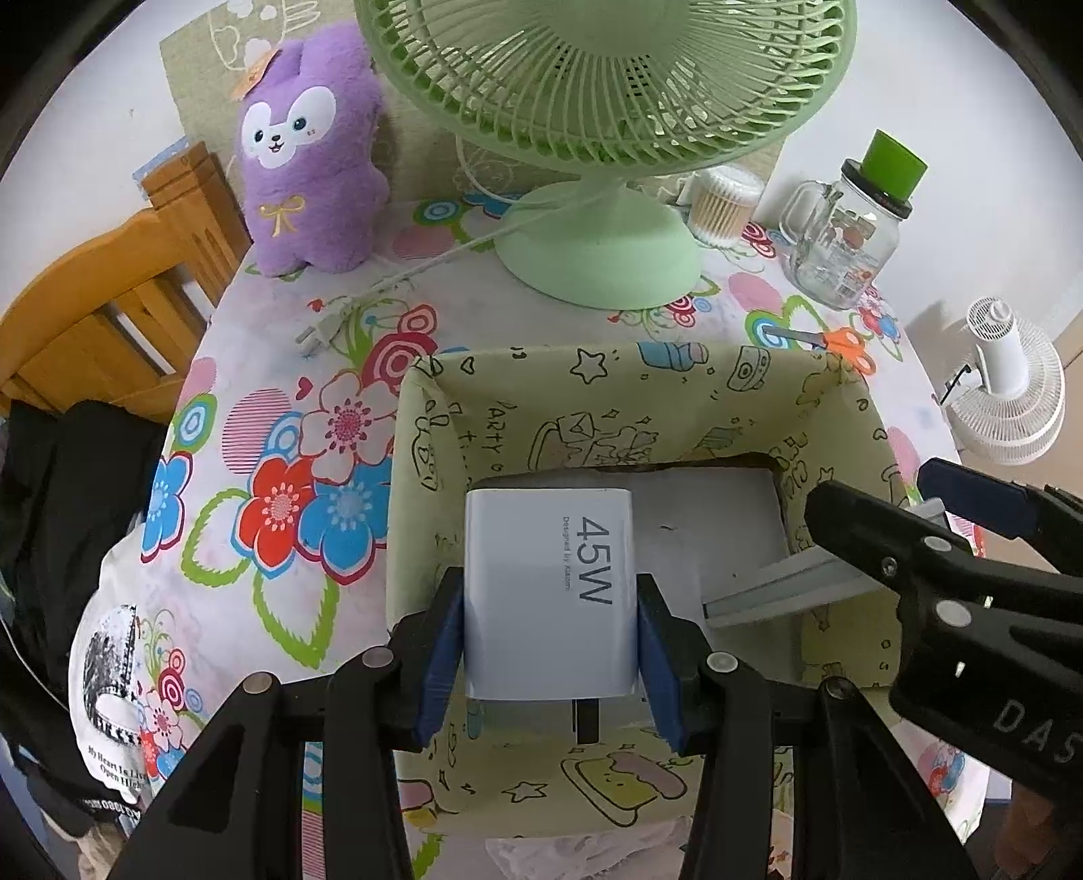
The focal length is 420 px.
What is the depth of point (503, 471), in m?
0.20
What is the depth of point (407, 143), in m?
0.28
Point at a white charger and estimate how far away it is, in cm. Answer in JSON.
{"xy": [550, 566], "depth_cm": 10.3}
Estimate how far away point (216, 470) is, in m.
0.22
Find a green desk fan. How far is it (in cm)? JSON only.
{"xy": [622, 126], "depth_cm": 13.3}
